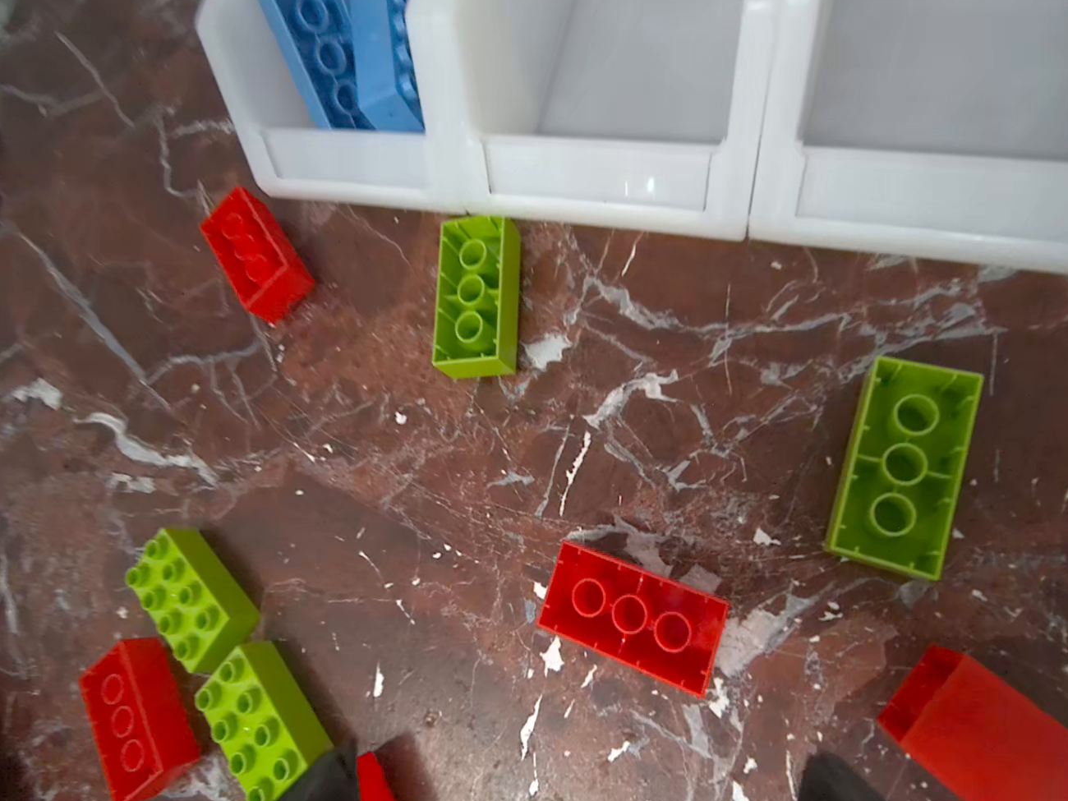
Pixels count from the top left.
Along its longest axis, how long is the red lego seen at <615, 609>, in cm? It's about 6.3 cm long.
How far should the jaws open to grab the red lego seen at <615, 609>, in cm? I'd say 3.1 cm.
Which lies at a shorter distance from the camera: the red lego seen at <615, 609> or the blue lego seen at <303, 2>? The red lego, it seems.
need distance the blue lego seen at <303, 2> to the red lego seen at <615, 609>
I need it in cm. Just about 28.3 cm.
